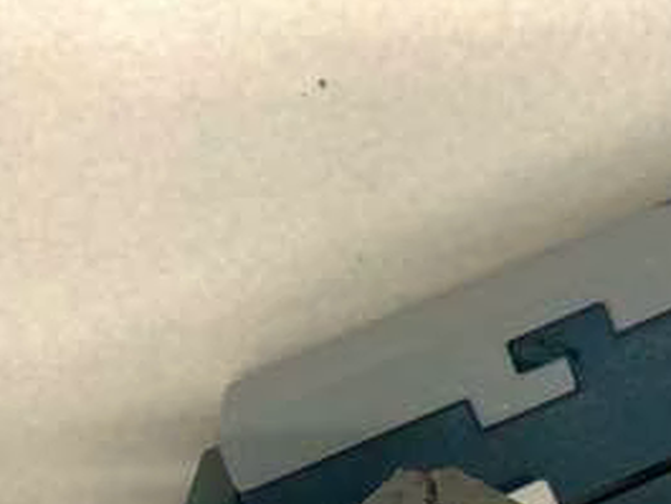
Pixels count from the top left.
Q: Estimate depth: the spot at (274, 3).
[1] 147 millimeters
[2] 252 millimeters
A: [2]
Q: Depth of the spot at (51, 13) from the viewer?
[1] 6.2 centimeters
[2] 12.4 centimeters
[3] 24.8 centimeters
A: [3]
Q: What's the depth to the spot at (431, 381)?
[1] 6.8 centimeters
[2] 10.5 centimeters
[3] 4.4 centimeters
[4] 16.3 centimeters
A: [4]
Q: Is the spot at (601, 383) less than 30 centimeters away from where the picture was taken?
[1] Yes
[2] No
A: [1]
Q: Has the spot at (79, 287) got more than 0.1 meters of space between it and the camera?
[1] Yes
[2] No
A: [1]
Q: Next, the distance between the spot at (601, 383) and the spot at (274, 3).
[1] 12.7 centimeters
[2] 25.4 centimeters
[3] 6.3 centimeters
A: [1]
